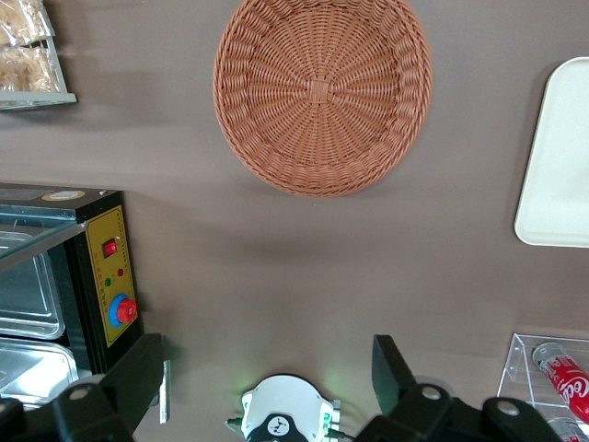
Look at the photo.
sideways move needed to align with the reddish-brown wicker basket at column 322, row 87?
Right by 5.1 cm
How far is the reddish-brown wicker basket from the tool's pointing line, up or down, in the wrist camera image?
Up by 19.2 cm
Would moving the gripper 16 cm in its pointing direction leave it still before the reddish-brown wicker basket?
Yes
